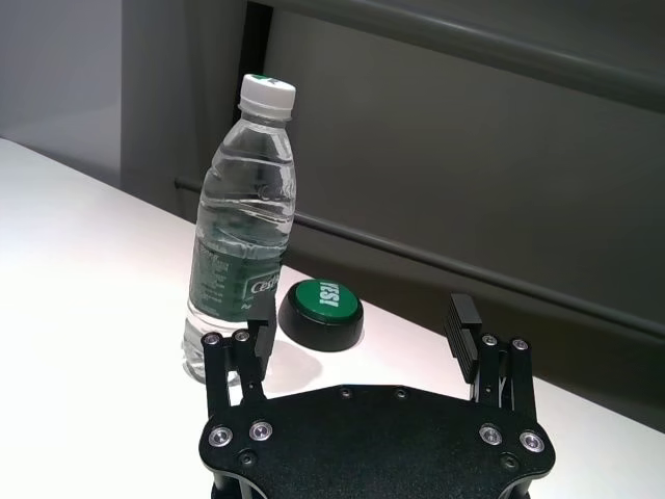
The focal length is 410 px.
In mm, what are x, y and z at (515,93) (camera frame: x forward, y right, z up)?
(779, 347, 308)

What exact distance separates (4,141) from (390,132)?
26.77 inches

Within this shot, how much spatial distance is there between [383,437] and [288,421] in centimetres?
2.4

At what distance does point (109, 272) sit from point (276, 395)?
0.732 feet

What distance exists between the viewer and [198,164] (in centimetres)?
86.1

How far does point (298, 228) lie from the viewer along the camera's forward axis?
3.356 feet

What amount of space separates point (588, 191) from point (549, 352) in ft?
1.342

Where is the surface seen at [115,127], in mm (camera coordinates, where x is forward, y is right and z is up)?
(583, -314, 182)

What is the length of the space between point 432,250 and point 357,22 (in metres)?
0.527

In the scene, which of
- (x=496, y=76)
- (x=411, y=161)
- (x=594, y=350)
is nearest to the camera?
(x=496, y=76)

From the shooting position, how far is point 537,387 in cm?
43.0

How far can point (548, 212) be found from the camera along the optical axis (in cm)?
85.4

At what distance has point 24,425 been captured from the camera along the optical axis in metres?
0.254

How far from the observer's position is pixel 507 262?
920 mm

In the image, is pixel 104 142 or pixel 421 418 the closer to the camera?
pixel 421 418

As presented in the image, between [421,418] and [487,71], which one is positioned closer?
[421,418]

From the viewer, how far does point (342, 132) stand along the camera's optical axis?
0.892m

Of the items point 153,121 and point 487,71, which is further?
point 487,71

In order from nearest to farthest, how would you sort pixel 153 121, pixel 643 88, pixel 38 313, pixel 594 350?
pixel 38 313 → pixel 643 88 → pixel 153 121 → pixel 594 350

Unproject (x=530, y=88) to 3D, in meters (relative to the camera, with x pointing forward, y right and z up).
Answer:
(0.771, 0.371, 0.313)

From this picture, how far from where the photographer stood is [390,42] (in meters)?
0.797

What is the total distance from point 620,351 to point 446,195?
0.558 meters

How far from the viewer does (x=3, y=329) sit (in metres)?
0.317
